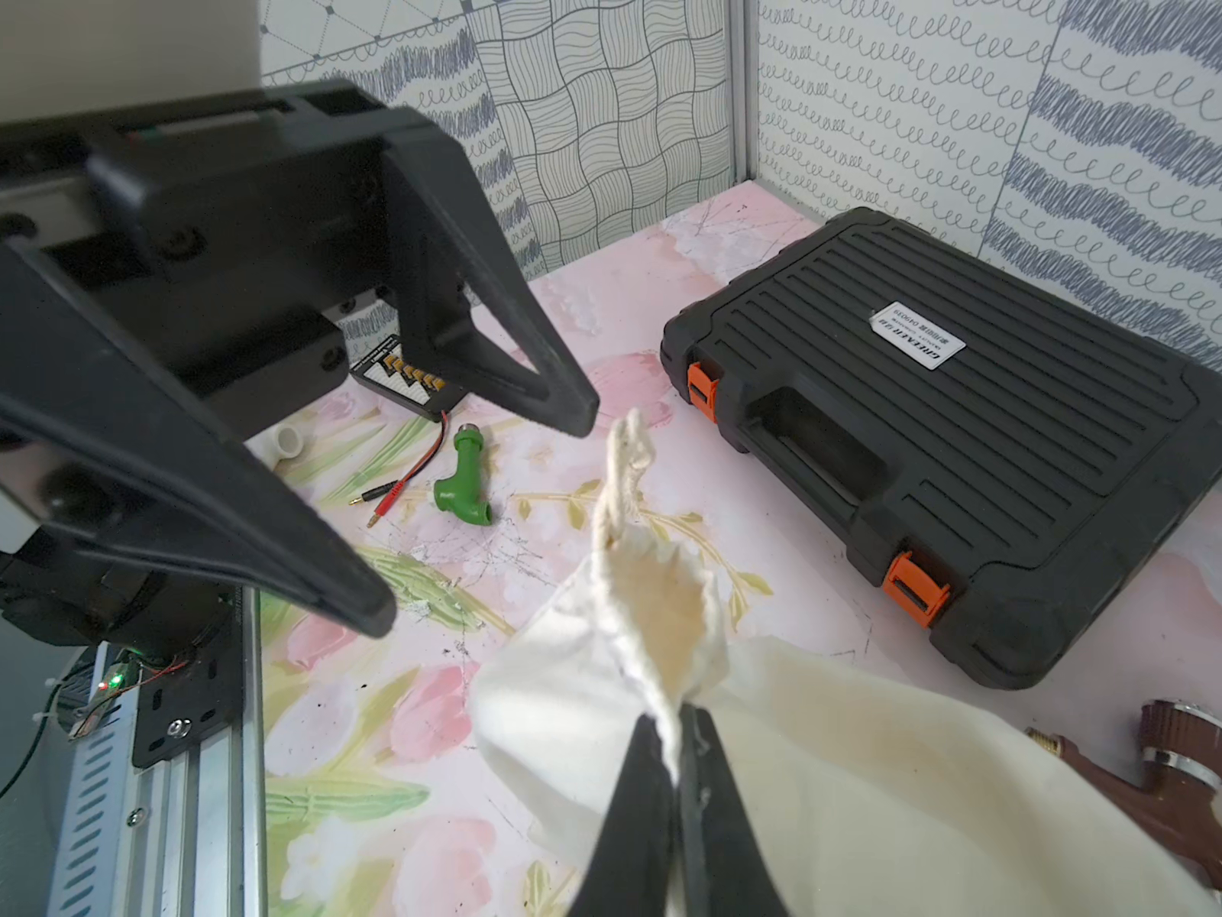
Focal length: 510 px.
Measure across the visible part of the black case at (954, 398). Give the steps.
Physical span ≈ 35.9 cm
Edges: (786, 249), (1141, 564)
Span in the image = sqrt((1141 - 786)^2 + (564 - 249)^2) = 475 px
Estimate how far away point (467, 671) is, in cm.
39.0
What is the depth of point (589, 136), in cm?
66.8
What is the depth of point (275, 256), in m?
0.127
